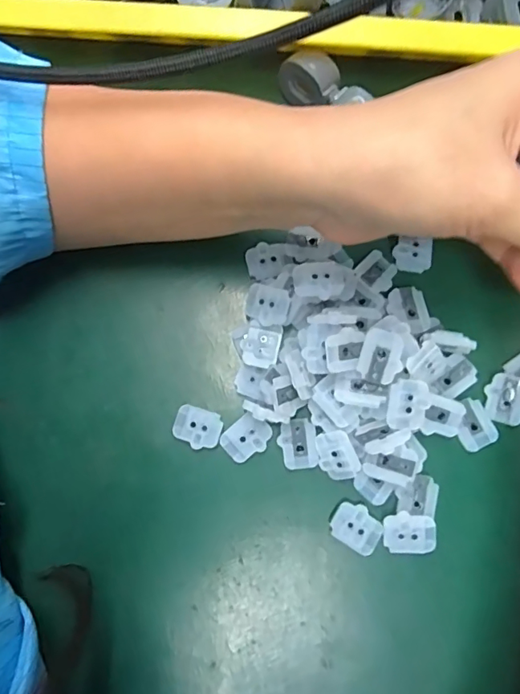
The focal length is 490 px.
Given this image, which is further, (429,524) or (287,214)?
(429,524)

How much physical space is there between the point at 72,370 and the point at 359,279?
0.139 meters

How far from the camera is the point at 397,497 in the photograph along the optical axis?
21.0 cm

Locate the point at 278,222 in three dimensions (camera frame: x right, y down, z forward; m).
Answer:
(0.007, -0.048, 0.187)

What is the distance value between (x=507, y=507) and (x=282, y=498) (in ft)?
0.324

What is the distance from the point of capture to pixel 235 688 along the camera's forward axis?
0.661ft

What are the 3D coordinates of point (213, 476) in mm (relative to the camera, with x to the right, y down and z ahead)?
(-21, 58, 218)

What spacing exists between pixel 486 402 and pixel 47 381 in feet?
0.657

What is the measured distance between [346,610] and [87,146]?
20.9 cm

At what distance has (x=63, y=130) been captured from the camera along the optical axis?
0.567ft

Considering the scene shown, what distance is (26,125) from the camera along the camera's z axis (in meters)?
0.172

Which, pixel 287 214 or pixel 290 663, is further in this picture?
pixel 290 663

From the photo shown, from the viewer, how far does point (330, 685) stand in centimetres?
20.1

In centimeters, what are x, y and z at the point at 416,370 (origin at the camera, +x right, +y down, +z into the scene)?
(6.6, 1.0, 20.4)

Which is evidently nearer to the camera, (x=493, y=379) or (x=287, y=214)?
(x=287, y=214)

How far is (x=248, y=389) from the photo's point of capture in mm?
218

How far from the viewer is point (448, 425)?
209 millimetres

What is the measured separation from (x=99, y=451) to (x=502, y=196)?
7.33 inches

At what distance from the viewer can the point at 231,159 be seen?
0.540 feet

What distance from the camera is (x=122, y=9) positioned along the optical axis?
22.2 centimetres

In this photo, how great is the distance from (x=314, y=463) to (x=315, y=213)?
106mm
